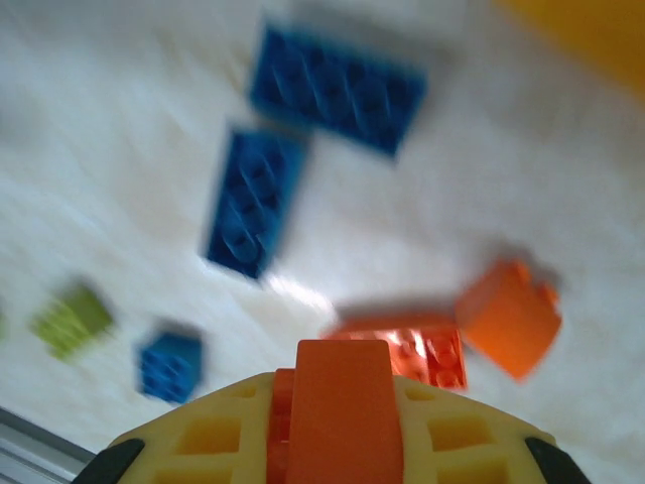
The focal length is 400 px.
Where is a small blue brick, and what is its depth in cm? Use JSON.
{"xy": [171, 362], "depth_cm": 21.2}
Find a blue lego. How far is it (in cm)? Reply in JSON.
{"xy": [309, 81], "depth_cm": 14.8}
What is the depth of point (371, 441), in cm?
6.2
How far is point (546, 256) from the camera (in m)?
0.169
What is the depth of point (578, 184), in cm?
15.7
